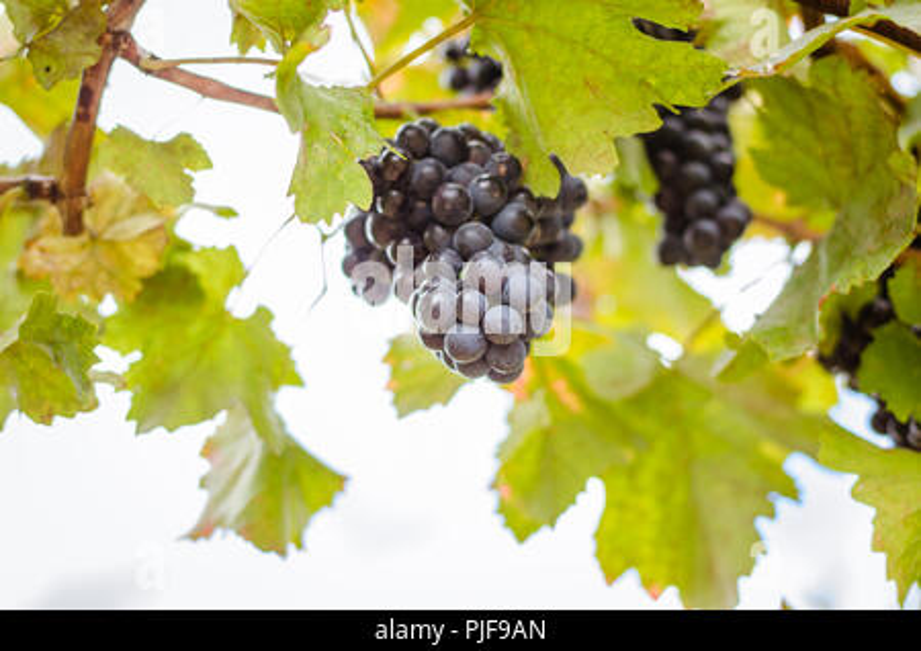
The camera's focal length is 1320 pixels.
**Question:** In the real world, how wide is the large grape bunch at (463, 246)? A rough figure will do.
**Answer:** Roughly 10 cm

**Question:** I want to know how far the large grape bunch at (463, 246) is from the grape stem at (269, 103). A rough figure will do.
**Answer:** Roughly 10 cm

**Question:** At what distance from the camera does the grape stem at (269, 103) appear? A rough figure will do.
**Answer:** Roughly 54 cm

